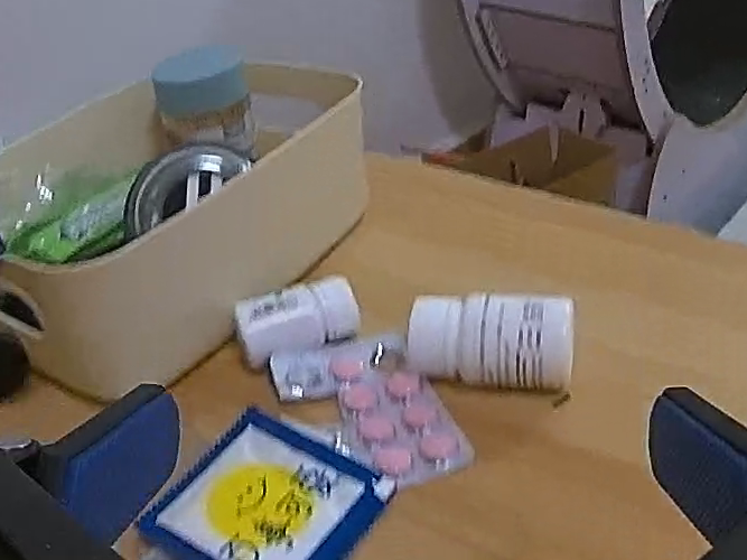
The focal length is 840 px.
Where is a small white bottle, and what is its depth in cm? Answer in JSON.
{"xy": [296, 316], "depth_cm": 32.3}
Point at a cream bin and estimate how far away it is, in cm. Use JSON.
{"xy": [212, 271], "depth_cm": 32.3}
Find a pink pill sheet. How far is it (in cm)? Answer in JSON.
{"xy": [402, 420], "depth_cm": 29.4}
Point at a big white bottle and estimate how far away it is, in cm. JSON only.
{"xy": [494, 338], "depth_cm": 29.5}
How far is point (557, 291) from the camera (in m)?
0.36
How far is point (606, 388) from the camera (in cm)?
30.4
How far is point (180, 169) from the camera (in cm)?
35.0
